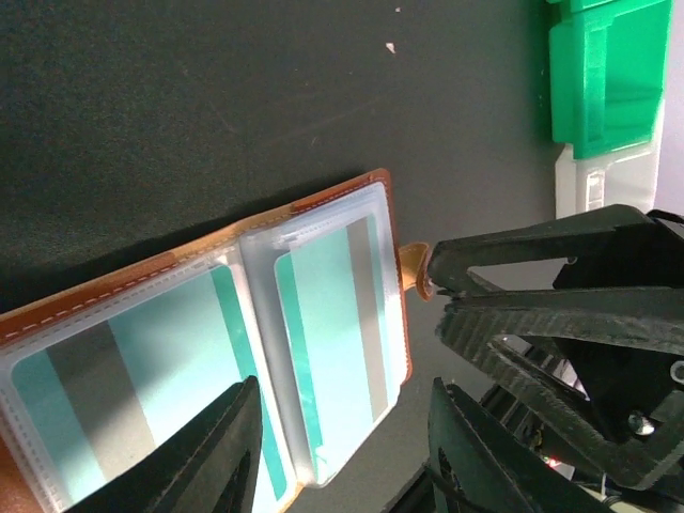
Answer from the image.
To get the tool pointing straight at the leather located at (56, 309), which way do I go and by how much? Just 6.2 cm left and 2.4 cm up.
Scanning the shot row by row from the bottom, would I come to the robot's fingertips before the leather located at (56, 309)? Yes.
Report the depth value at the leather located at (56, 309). Roughly 8.8 cm.
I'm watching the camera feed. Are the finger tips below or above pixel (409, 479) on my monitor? In the image, the finger tips are above pixel (409, 479).
